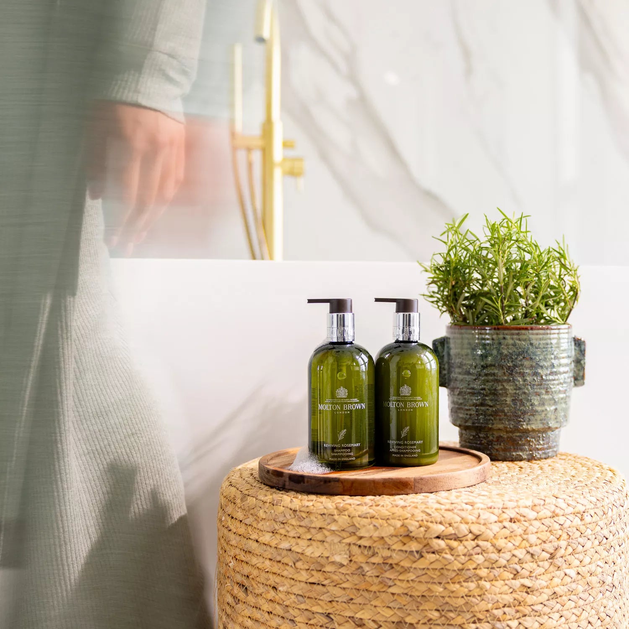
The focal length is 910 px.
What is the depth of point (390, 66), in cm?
140.1
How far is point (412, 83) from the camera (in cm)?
141.1
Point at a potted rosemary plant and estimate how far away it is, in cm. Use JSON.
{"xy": [507, 336], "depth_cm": 107.7}
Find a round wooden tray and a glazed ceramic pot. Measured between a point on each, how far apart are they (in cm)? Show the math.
Round wooden tray: at (378, 477), depth ≈ 92.5 cm
Glazed ceramic pot: at (510, 386), depth ≈ 107.8 cm
Offset in the image plane ≈ 18.6 cm
Depth offset = 107.8 - 92.5 = 15.3 cm
Distance = sqrt(offset in the image plane^2 + depth offset^2) = sqrt(18.6^2 + 15.3^2) = 24.1 cm
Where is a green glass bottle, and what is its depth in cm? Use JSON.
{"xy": [341, 394], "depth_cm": 96.0}
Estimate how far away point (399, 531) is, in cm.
86.4
